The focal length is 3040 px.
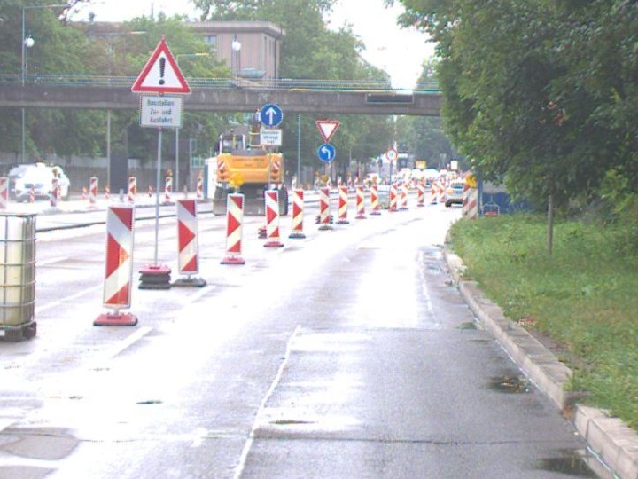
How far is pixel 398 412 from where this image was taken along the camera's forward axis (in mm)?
19081

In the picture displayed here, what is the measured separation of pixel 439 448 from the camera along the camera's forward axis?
16775mm

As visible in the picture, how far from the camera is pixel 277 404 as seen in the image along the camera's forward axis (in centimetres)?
1976

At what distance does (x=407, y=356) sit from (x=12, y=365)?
138 inches

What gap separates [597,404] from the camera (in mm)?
19921

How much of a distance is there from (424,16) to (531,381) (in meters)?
45.6

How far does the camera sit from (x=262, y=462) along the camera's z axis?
15.9m

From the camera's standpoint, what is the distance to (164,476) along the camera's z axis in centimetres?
1527

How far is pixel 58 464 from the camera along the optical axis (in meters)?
15.6

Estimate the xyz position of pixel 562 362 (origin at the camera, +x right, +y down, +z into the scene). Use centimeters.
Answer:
(184, 92, 2294)

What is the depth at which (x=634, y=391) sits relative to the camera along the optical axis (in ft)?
62.0

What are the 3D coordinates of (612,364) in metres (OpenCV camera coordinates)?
(2.08, 0.88, 21.51)

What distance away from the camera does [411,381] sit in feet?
71.0

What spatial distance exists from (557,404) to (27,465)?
209 inches

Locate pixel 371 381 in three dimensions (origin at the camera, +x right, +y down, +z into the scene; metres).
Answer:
(0.38, 1.01, 21.67)
